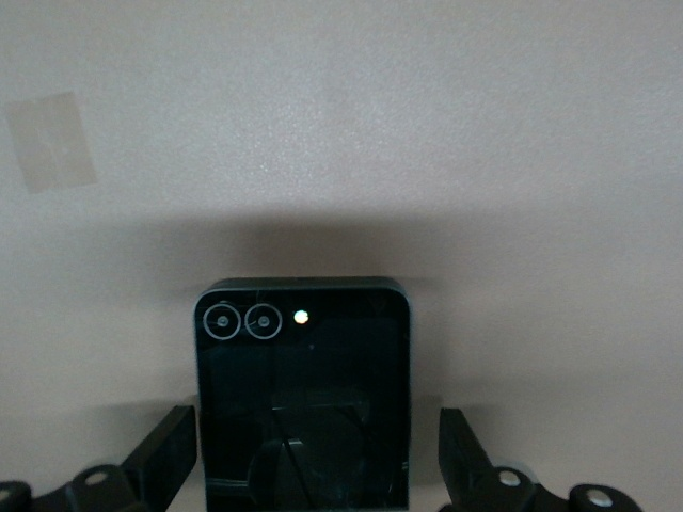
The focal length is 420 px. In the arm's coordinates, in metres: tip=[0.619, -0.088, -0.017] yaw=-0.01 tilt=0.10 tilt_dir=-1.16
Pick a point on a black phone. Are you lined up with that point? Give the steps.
Black phone: at (304, 356)
Spot straight below the gripper: (318, 416)
Offset right in the picture ≈ -0.003 m
Offset up in the picture ≈ 0.038 m
Picture right, in the arm's axes = (cos(yaw), sin(yaw)) = (cos(-0.01), sin(-0.01)) = (1.000, -0.010)
Picture up, in the arm's axes = (-sin(yaw), cos(yaw)) = (0.010, 1.000)
Move = offset right × picture right + offset up × picture up = -0.003 × (1.000, -0.010) + 0.038 × (0.010, 1.000) = (-0.003, 0.038) m
Target = tip + move = (0.619, -0.088) + (-0.003, 0.038) = (0.616, -0.050) m
Distance to move = √((-0.003)² + 0.038²) = 0.038 m
Lined up (within 0.02 m)? 0.038 ≥ 0.02, so no
